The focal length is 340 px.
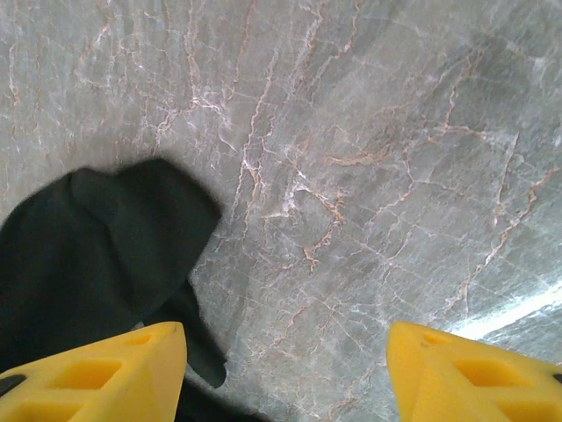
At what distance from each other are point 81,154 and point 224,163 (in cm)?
13.0

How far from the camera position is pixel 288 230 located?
0.609 ft

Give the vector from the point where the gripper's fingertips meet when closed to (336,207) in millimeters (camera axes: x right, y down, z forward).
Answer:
(25, -36, 74)

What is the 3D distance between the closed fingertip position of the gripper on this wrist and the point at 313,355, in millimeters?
128

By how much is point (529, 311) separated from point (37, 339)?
272 millimetres

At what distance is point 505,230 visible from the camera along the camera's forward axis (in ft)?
0.446

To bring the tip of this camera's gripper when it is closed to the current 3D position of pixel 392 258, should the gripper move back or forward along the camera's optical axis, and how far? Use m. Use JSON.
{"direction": "forward", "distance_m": 0.069}

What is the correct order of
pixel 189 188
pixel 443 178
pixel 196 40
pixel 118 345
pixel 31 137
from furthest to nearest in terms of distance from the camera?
pixel 31 137 > pixel 189 188 > pixel 196 40 > pixel 443 178 > pixel 118 345

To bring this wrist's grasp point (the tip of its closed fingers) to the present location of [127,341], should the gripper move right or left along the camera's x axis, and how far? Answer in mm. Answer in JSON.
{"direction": "left", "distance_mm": 36}

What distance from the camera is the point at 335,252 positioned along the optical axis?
0.176 meters

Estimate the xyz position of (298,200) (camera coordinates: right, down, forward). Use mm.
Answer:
(7, -4, 176)

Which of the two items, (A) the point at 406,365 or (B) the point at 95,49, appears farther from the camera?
(B) the point at 95,49

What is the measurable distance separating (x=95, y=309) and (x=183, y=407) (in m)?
0.122

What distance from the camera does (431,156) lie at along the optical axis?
0.139m

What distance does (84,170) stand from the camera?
8.57 inches

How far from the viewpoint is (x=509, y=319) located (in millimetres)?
147

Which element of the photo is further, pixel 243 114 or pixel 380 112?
pixel 243 114

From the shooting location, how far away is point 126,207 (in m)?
0.205

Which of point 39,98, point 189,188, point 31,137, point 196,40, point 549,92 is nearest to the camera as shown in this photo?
point 549,92

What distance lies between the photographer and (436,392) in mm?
65

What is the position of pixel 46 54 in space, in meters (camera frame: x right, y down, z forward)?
(-0.161, -0.103, 0.230)

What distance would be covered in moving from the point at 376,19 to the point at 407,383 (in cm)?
12.6

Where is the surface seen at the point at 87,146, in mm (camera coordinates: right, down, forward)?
(-140, -44, 242)

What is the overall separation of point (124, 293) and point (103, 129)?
10.9 cm

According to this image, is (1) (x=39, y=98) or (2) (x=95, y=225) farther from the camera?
(1) (x=39, y=98)

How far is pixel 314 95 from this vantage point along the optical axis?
0.154m
